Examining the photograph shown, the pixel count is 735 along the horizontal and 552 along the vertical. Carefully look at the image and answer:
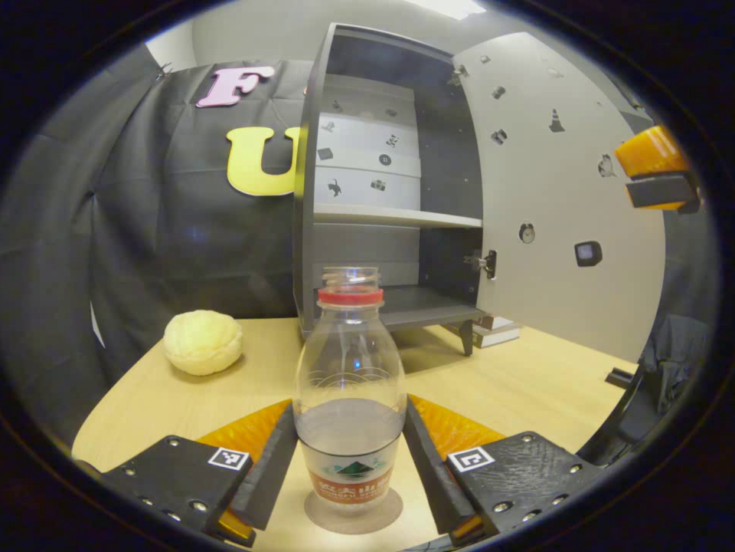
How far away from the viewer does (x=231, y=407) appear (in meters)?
0.321

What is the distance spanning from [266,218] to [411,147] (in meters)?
0.558

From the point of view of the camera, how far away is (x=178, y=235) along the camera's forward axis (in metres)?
0.635

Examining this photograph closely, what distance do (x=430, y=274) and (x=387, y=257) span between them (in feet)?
0.448

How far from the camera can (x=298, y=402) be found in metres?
0.107

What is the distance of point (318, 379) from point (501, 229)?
492 mm

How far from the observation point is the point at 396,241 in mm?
719

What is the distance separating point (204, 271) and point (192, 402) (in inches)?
20.98

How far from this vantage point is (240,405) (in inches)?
13.10

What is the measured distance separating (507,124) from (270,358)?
82.6 cm

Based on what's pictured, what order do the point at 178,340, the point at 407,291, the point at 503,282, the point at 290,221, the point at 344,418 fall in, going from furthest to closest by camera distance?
the point at 290,221, the point at 407,291, the point at 503,282, the point at 178,340, the point at 344,418

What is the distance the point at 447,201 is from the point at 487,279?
0.906ft

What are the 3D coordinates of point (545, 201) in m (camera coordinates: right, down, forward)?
(0.328, -0.155, 0.341)

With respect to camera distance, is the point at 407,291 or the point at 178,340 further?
the point at 407,291

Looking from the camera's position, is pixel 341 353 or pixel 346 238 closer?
pixel 341 353

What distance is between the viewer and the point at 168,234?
2.031ft

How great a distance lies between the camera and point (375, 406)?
10.1 cm

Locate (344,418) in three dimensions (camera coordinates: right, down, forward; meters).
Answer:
(-0.010, 0.077, 0.097)

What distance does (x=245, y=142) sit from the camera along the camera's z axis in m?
0.680

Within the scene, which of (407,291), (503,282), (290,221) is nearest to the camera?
(503,282)

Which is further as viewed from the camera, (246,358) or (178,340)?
(246,358)

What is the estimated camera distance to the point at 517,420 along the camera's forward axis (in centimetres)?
30.0

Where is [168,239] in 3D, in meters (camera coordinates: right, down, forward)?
(-0.670, -0.146, 0.622)
